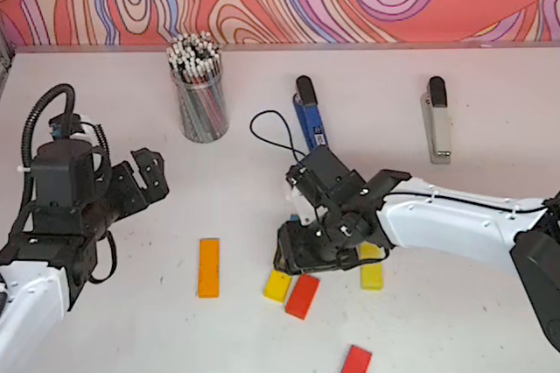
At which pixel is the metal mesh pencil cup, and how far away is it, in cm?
(196, 60), 95.6 cm
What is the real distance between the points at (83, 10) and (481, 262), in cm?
88.4
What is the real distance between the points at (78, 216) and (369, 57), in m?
0.743
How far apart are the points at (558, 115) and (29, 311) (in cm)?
92.5
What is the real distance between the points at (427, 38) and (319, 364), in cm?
67.0
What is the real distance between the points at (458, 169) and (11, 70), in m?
0.840
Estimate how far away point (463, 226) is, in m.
0.592
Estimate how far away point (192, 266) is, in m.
0.947
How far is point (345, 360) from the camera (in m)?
0.855
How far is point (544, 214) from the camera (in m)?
0.551
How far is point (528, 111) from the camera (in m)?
1.134
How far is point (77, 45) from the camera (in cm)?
126.7
